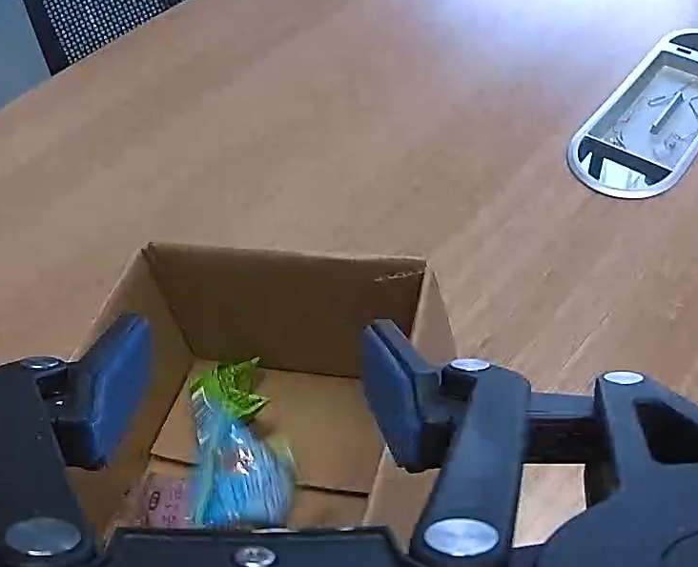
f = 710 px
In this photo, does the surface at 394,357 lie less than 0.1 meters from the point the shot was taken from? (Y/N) N
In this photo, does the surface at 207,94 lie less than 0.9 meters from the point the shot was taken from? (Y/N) Y
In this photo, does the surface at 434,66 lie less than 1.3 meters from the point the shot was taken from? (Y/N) Y
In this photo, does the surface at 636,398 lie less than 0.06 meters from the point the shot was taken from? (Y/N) N
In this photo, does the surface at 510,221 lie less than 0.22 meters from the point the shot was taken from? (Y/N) N
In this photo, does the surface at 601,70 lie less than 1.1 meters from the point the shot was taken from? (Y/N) Y
